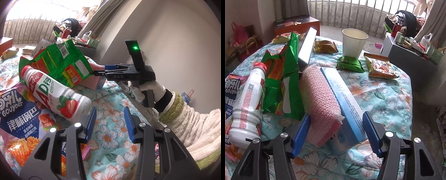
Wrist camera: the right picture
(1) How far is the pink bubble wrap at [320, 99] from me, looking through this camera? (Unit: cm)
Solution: 11.1 centimetres
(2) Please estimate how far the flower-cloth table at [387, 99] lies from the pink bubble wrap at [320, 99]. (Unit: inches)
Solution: 6.8 inches
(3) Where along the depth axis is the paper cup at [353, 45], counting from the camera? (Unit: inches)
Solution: 10.3 inches
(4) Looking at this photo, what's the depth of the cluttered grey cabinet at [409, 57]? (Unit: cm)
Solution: 70.2 centimetres
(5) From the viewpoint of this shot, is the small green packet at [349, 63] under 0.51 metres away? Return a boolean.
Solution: True
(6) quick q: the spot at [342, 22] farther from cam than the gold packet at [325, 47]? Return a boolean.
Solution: True
